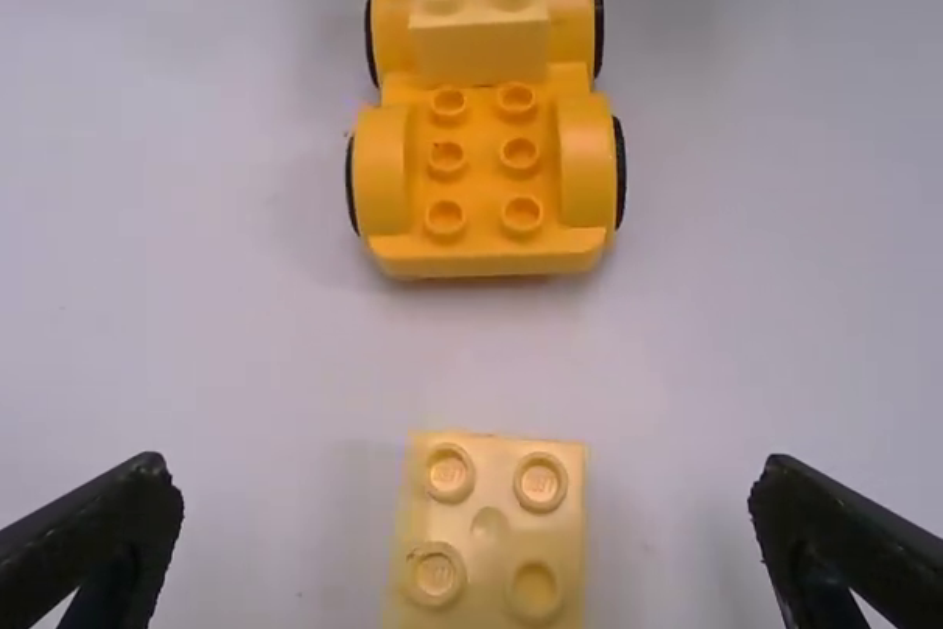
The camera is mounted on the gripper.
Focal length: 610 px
With a tolerance of 5 cm, is the gripper pointed at the yellow block at <481, 182>? Answer yes or no.
yes
Is the gripper going to be short of the yellow block at <481, 182> even after moving 3 cm in the direction it points? Answer yes or no.
yes
How far apart are the fingertips and the wheel at <349, 151>?
approx. 7.7 cm
